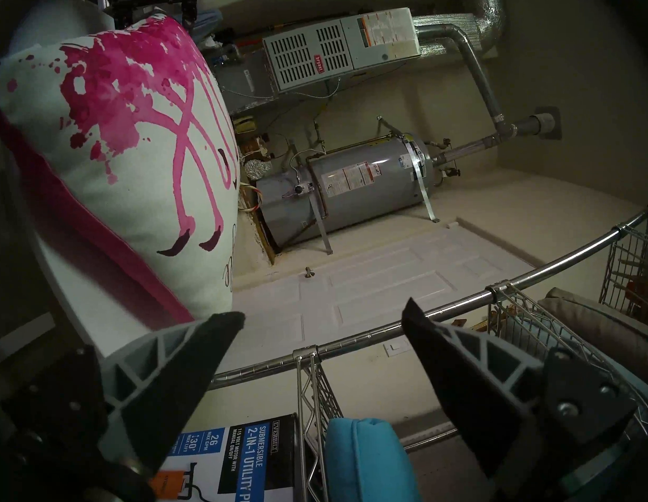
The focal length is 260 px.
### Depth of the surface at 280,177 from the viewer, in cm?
The camera is 198.0 cm from the surface at 280,177.

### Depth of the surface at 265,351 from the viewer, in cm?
The camera is 122.5 cm from the surface at 265,351.

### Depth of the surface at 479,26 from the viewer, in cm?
The camera is 164.4 cm from the surface at 479,26.

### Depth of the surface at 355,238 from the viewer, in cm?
The camera is 204.3 cm from the surface at 355,238.

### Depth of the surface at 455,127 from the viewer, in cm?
The camera is 243.1 cm from the surface at 455,127.

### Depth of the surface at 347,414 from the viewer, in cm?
The camera is 80.4 cm from the surface at 347,414.

